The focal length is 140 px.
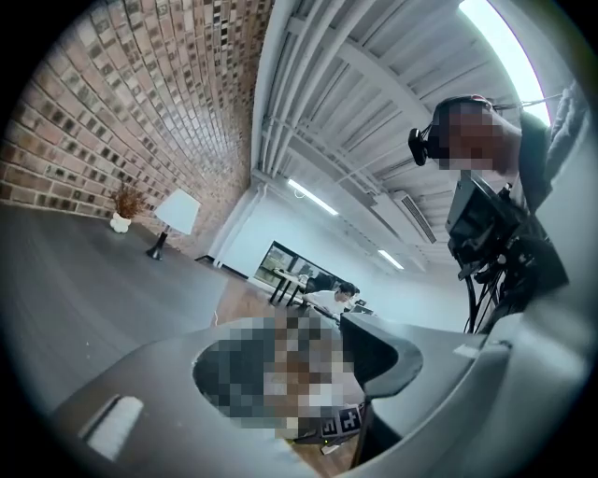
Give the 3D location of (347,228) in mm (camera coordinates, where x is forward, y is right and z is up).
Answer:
(3825, 1230, 320)

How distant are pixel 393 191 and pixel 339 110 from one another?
60.79 inches

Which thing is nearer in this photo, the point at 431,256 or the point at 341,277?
the point at 431,256

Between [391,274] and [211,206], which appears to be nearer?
[211,206]

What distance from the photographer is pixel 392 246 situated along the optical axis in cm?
356.6

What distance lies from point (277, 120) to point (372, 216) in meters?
2.281

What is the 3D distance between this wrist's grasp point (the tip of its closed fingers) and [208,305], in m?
0.595

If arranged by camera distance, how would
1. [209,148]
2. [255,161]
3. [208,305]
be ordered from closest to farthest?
[208,305] → [209,148] → [255,161]

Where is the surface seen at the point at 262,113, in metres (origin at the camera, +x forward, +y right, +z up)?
(1.492, -0.554, 1.716)

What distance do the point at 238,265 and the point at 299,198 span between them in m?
2.294

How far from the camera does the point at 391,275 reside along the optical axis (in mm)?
4463

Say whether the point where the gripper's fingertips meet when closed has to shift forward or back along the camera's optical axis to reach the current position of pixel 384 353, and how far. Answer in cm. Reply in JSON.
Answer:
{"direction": "back", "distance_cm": 5.4}

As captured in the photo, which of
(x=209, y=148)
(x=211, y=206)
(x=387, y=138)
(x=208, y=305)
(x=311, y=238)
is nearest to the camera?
(x=208, y=305)

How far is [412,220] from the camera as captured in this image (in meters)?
2.008

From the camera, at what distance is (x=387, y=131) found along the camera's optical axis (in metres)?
1.316

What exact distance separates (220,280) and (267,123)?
226.7 centimetres

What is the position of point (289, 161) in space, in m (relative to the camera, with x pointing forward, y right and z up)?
(2.825, -0.300, 1.715)

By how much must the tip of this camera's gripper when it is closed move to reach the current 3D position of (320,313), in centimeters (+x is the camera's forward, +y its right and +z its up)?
(119.9, 16.2, -68.2)

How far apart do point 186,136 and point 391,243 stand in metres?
4.385

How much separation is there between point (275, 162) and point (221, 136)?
4.753 ft

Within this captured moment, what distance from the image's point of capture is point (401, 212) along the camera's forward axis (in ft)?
6.621

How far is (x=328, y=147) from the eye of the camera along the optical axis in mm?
1772

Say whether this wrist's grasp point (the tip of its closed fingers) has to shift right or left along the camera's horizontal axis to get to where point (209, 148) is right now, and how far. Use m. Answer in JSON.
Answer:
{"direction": "left", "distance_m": 0.935}

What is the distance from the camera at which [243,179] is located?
2785 mm

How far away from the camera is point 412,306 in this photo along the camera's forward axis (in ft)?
9.961

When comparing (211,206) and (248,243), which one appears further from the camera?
(248,243)

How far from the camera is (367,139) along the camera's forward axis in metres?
1.575
